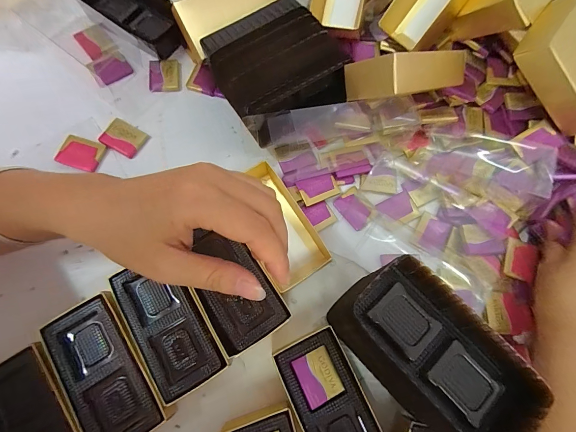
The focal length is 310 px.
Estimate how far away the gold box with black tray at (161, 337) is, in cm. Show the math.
Edges: (124, 269), (189, 392)
Physical size ~ 11.9 cm
Apparent size = sqrt((189 - 124)**2 + (392 - 269)**2) = 139 px
Depth = focal length * physical size / apparent size = 310 * 11.9 / 139 = 26.5 cm
